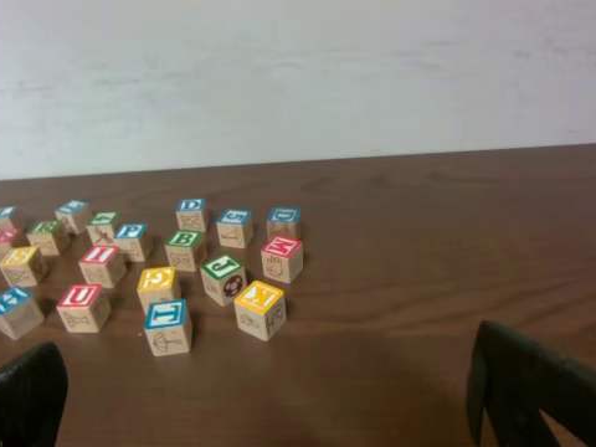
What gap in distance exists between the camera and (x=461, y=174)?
553 mm

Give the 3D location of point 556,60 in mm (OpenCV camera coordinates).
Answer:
(333, -212, 553)

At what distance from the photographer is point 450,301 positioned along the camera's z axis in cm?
35.3

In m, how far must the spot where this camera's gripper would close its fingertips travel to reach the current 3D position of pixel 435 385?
0.228

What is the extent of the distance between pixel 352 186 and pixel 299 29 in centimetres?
21.8

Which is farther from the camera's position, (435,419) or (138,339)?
(138,339)

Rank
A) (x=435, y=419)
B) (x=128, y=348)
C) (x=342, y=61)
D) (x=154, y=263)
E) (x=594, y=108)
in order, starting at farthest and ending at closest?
(x=594, y=108) → (x=342, y=61) → (x=154, y=263) → (x=128, y=348) → (x=435, y=419)

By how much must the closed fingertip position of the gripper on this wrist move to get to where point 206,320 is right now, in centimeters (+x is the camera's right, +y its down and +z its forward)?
(-6.9, 5.0, 24.7)

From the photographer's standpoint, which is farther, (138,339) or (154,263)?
(154,263)

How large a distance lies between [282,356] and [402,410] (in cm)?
9.0

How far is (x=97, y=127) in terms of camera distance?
590mm

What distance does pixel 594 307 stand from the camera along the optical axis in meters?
0.341

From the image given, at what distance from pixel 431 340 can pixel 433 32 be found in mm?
404

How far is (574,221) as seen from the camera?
1.462 ft

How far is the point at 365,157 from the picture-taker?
621 mm

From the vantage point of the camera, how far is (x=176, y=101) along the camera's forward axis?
57.2cm

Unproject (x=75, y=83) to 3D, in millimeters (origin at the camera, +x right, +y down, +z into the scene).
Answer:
(-326, -205, 555)

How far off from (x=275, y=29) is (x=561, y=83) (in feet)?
1.274

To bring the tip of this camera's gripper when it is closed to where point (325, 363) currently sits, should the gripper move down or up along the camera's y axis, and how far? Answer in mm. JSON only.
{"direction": "down", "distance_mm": 69}

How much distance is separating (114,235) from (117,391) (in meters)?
0.179

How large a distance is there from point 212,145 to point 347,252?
30.2 centimetres

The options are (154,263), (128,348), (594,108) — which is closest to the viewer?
(128,348)

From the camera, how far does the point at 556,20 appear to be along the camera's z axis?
1.736 ft

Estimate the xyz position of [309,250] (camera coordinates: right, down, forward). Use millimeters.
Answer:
(11, 28, 424)

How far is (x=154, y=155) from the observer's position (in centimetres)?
61.6

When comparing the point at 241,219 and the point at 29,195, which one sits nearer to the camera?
the point at 241,219

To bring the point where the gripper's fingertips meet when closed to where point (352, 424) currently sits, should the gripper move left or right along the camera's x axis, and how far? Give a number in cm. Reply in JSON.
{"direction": "right", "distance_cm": 4.4}
